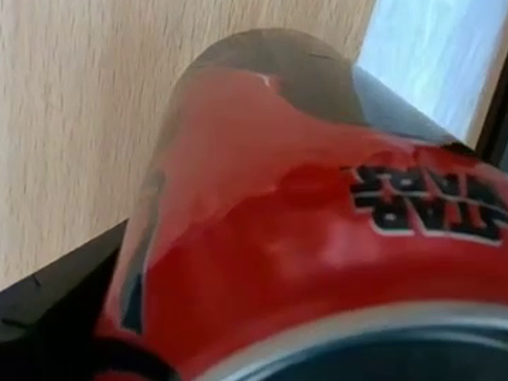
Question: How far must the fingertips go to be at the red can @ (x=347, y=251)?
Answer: Approx. 2.3 inches

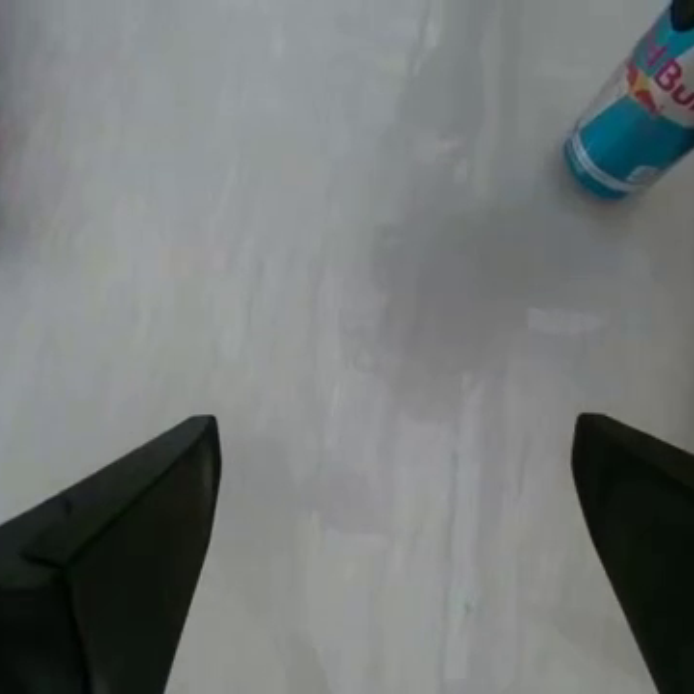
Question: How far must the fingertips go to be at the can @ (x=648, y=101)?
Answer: Approx. 9.3 inches

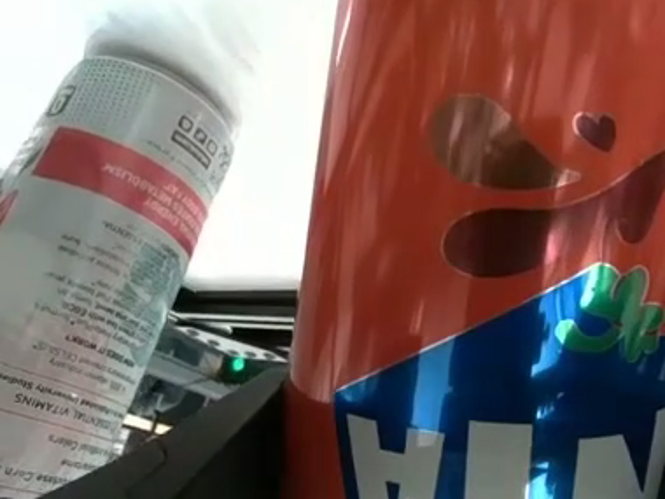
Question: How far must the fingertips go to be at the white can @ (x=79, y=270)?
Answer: Approx. 4.2 inches

